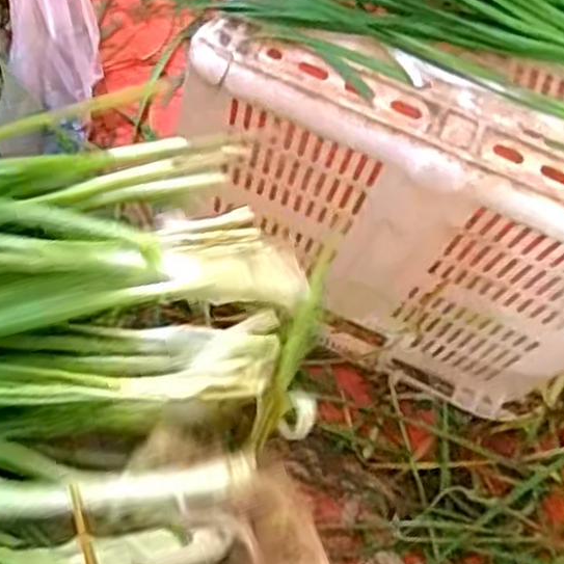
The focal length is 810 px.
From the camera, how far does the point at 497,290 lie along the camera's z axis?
0.64m

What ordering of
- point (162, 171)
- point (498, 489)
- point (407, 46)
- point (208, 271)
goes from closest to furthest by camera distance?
point (208, 271)
point (162, 171)
point (407, 46)
point (498, 489)

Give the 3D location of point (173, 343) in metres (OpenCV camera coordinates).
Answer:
(-0.050, 0.028, 0.382)

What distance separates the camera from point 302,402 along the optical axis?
0.40 metres

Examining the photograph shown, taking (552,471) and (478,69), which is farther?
(552,471)

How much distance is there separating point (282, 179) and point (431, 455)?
336 mm

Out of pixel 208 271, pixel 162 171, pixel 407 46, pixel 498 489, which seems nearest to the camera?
pixel 208 271

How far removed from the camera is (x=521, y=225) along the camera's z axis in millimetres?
554

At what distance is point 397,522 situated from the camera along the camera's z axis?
78.7cm

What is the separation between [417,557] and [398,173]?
40.0 centimetres

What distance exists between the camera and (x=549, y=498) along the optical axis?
79.8cm

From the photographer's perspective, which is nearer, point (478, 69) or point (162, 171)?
point (162, 171)

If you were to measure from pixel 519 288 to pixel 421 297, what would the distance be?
3.79 inches

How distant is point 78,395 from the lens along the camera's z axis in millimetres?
332

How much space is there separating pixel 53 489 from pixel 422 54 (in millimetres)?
385

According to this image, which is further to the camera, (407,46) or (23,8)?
(23,8)

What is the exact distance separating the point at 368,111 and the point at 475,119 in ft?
0.24

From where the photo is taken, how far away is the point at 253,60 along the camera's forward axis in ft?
1.76

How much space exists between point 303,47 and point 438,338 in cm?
32.0

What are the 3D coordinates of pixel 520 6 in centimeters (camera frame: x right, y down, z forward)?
(16.4, -18.9, 54.0)

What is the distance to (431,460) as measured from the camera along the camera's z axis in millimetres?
801

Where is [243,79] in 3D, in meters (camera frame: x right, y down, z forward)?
(-0.026, -0.138, 0.537)

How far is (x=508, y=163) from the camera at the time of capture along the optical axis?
53.5cm
